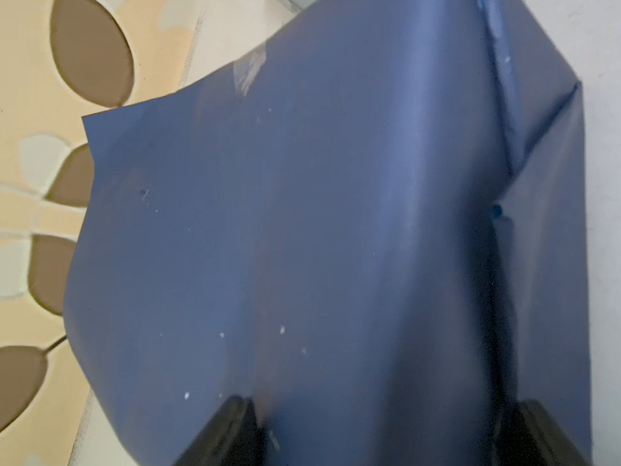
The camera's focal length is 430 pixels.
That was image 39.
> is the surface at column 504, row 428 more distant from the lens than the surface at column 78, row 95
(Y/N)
N
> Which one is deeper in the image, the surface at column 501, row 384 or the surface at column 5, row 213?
The surface at column 5, row 213 is deeper.
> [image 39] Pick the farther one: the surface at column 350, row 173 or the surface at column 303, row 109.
The surface at column 303, row 109, it's more distant.
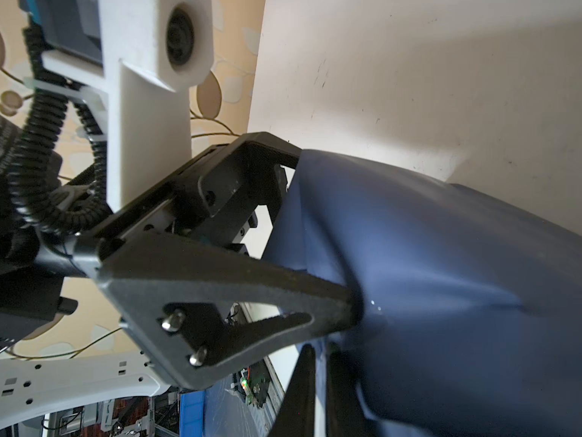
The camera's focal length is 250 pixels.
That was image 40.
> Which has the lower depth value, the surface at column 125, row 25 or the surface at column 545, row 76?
That's the surface at column 125, row 25.
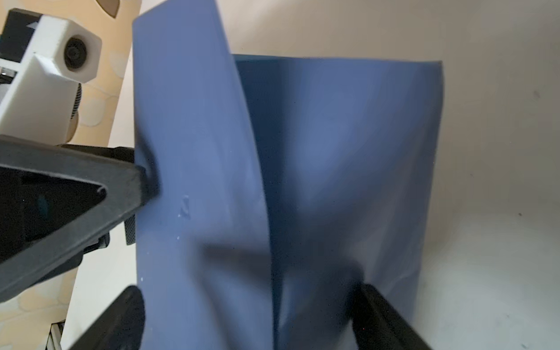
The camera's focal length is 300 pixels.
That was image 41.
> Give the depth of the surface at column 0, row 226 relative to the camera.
The depth is 0.112 meters.
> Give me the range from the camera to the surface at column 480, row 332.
About 0.152 meters from the camera.
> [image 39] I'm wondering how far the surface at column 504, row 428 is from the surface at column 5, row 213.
That's roughly 0.503 meters.
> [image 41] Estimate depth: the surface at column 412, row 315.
Close to 0.168 meters.
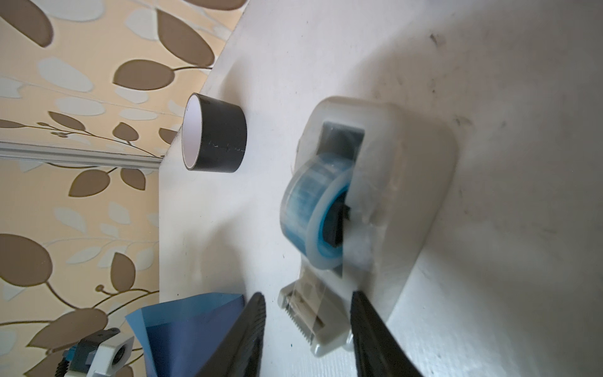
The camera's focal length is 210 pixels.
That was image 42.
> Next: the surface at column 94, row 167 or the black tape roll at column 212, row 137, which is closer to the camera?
The black tape roll at column 212, row 137 is closest.
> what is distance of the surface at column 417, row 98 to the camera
Close to 0.110 meters.
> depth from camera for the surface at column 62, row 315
Close to 0.546 meters.
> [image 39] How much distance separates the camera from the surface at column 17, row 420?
Somewhere near 0.502 meters.
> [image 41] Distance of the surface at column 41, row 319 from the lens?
Roughly 0.619 meters from the viewpoint.
